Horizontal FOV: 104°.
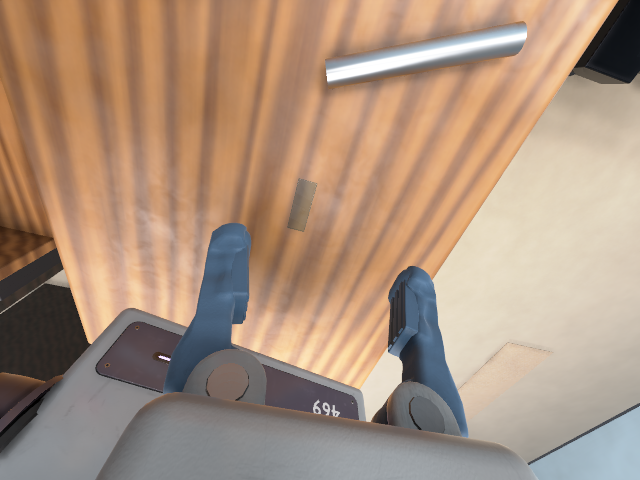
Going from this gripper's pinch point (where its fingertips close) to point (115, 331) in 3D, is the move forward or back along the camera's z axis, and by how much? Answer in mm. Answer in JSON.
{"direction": "forward", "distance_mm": 108}

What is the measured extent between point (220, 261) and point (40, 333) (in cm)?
184.5

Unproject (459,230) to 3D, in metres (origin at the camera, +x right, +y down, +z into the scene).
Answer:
(0.198, -0.013, 0.356)

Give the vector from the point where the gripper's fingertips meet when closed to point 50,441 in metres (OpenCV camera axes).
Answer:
(-0.179, 0.121, 0.043)

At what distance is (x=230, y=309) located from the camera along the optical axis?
79 millimetres

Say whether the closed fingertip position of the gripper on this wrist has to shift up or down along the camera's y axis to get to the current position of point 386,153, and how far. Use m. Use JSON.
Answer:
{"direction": "up", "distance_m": 0.116}

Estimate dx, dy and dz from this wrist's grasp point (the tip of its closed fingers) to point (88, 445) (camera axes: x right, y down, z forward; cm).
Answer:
(-16.1, 13.0, 5.0)

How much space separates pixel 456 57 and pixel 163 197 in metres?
0.374

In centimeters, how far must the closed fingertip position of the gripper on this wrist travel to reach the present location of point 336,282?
29.6

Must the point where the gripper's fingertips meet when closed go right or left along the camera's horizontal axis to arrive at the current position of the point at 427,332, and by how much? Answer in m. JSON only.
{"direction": "right", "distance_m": 0.037}

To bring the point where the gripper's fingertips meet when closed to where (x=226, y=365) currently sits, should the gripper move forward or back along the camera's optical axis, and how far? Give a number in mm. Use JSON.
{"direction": "back", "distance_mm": 62}

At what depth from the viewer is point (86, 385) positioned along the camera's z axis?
194mm

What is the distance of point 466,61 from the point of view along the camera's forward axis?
239 mm

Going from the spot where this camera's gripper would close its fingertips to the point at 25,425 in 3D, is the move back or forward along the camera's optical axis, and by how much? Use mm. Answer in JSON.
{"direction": "forward", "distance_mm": 40}

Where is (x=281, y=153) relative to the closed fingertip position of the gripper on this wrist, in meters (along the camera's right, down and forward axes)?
(-0.049, -0.117, 0.185)

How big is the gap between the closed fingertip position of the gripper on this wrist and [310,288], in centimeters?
30.6

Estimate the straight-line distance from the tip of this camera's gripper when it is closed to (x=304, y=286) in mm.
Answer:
304

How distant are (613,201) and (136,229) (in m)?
1.783

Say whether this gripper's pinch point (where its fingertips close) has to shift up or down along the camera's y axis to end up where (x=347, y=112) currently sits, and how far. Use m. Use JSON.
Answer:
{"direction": "up", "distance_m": 0.155}

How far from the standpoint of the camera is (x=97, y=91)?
0.277 metres
